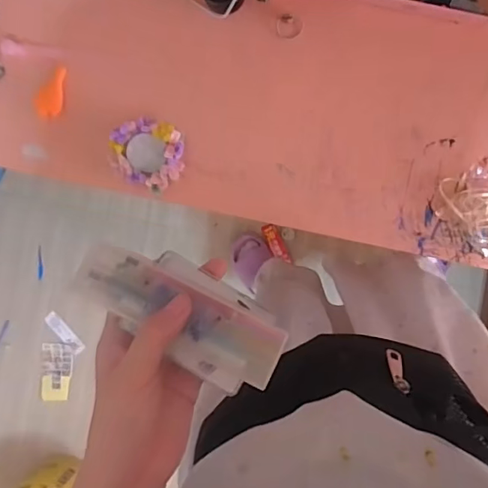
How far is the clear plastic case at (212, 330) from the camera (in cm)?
31.2
